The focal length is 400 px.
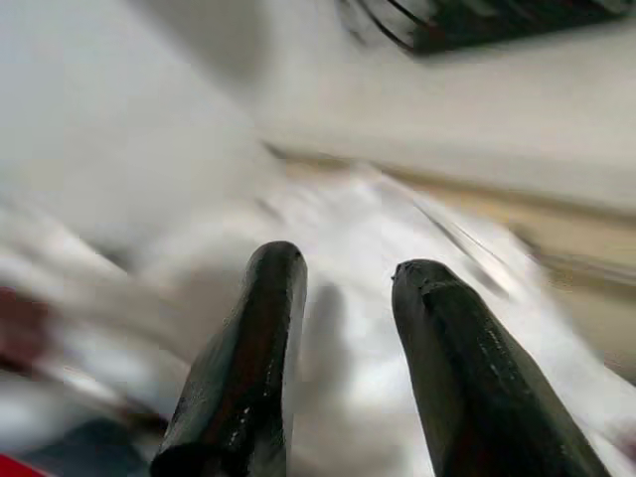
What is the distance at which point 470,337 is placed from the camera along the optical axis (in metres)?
0.066

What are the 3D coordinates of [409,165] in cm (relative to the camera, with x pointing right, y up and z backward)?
(8.0, 6.0, -35.3)

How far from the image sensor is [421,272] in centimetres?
8.9

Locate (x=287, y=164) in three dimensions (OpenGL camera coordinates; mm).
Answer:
(-33, 74, -432)

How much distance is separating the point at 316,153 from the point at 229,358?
367mm

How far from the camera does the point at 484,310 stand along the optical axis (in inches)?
2.91

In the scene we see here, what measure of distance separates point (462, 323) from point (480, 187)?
0.277 metres

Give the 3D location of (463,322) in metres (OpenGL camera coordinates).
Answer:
(0.025, -0.015, -0.069)

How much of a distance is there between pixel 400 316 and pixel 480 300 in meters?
0.016

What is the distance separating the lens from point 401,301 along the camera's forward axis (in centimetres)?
8.3

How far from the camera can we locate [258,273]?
80 millimetres

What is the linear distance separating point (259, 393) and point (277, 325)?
0.012 metres

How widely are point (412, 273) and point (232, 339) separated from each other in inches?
1.74

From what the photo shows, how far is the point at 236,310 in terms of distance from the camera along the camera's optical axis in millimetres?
71

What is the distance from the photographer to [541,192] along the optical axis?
306mm

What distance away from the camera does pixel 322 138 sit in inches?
16.59

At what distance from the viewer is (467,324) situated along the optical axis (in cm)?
6.8
